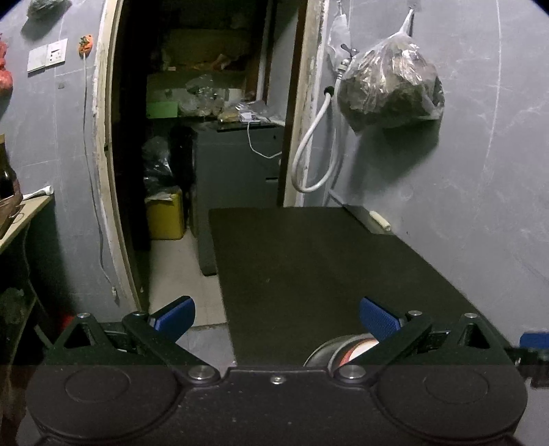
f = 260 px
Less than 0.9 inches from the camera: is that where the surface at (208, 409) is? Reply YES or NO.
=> NO
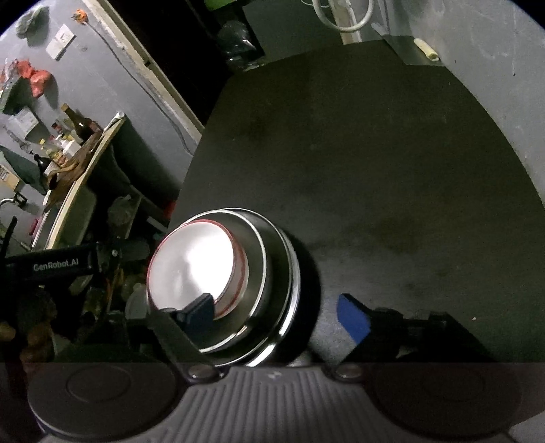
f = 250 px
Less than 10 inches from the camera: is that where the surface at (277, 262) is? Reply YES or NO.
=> YES
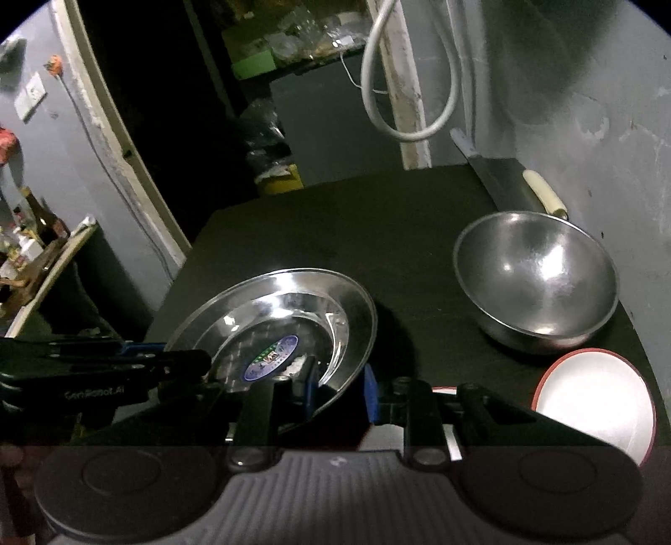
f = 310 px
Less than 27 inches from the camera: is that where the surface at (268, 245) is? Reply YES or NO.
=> YES
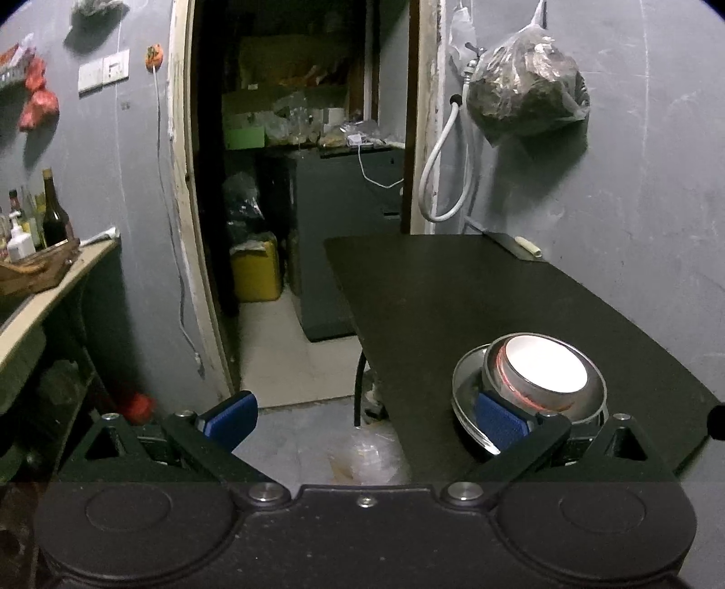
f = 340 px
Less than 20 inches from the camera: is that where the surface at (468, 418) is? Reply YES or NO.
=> YES
